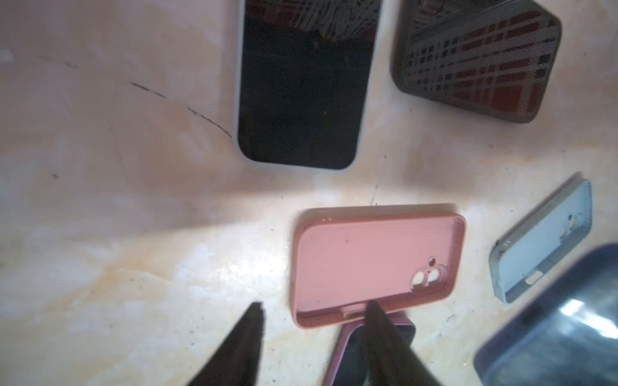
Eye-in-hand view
You're trying to reach the dark case @ (478, 60). Move left or right? Answer in a sentence. Answer: With respect to the fingers, the dark case @ (478, 60) is located on the right.
Would the gripper still be short of the dark case @ (478, 60) after advancing 0.07 m in the direction it points? Answer: Yes.
If the end effector should aim straight at the white case @ (301, 94), what in-plane move is needed? Answer in a sentence. Answer: The in-plane displacement between the gripper axis and the white case @ (301, 94) amounts to 0.005 m left and 0.079 m up.
Along the gripper's pointing direction, would the empty pink case @ (368, 260) lie beyond a 0.03 m advance? Answer: Yes.
What's the camera's distance to the empty light blue case @ (541, 244)? Answer in a sentence. Answer: The camera is separated from the empty light blue case @ (541, 244) by 0.248 m.
Approach-axis distance from fingertips to the white case @ (301, 94), please. Answer in a sentence. Answer: The remaining forward travel before the fingers are even with the white case @ (301, 94) is 0.062 m.
Which way is the empty pink case @ (368, 260) from the fingertips, left or right, and how far? Answer in a sentence. Answer: The sideways correction needed to align the end effector with the empty pink case @ (368, 260) is 0.044 m right.
From the wrist camera's point of view, how high or low is the dark case @ (478, 60) relative to the gripper's aim? Answer in a sentence. Answer: In the eye-in-hand camera, the up/down gap between the gripper's aim and the dark case @ (478, 60) is 0.096 m up.
